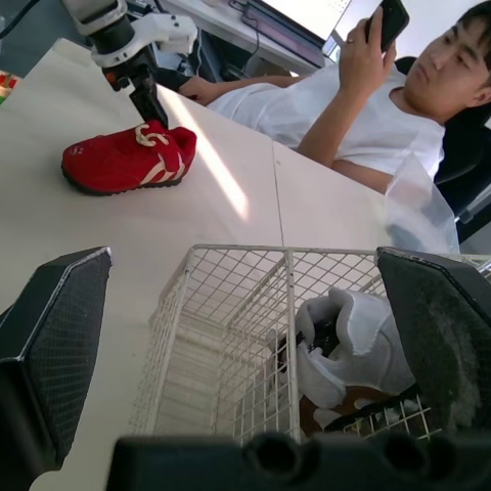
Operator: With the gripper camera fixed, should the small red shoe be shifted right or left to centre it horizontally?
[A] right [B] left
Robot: A
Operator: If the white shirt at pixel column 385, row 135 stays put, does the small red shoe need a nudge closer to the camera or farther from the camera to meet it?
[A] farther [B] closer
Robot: A
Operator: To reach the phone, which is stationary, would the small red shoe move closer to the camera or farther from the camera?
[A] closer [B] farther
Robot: B
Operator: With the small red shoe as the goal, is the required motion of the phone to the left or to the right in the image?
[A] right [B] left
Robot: B
